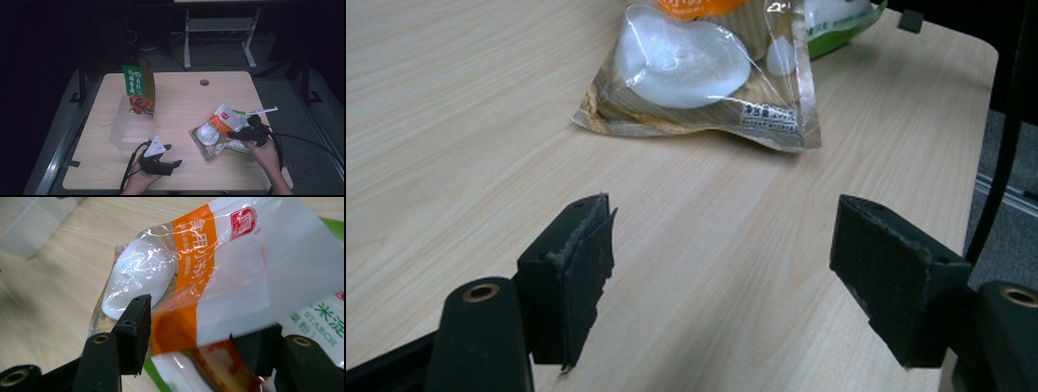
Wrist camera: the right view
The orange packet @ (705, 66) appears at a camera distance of 21.7 centimetres.
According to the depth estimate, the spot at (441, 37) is 26.8 centimetres from the camera.
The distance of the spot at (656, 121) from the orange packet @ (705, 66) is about 4.6 centimetres.
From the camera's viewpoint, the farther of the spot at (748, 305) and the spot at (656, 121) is the spot at (656, 121).
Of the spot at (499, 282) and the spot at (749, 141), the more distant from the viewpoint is the spot at (749, 141).
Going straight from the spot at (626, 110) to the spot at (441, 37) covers 17.4 centimetres.
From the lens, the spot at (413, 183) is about 18.4 centimetres away.
